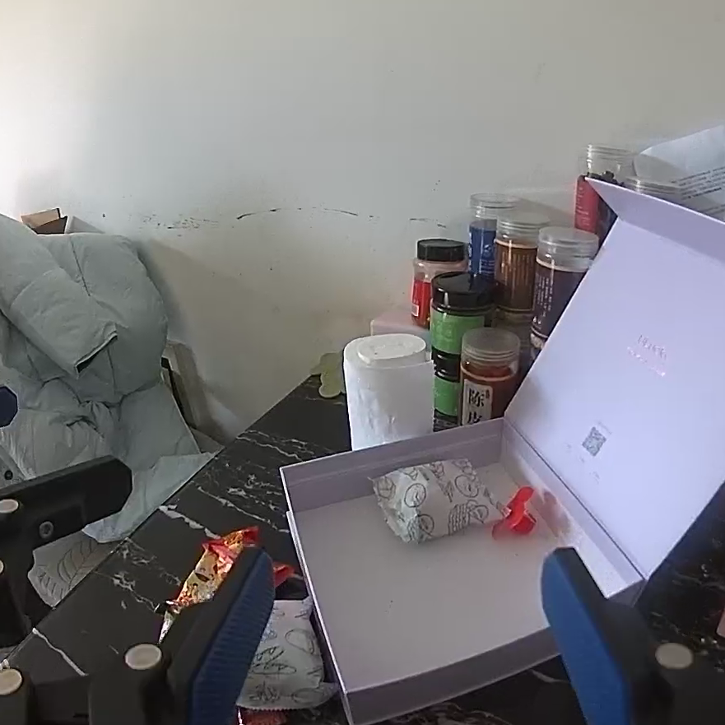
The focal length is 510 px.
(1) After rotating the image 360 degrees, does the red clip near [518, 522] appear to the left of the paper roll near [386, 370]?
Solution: No.
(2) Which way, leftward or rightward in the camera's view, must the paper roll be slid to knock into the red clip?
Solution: Rightward.
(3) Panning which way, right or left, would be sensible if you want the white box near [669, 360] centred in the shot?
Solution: Right.
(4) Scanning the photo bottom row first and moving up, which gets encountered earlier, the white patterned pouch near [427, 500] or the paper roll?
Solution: The white patterned pouch.
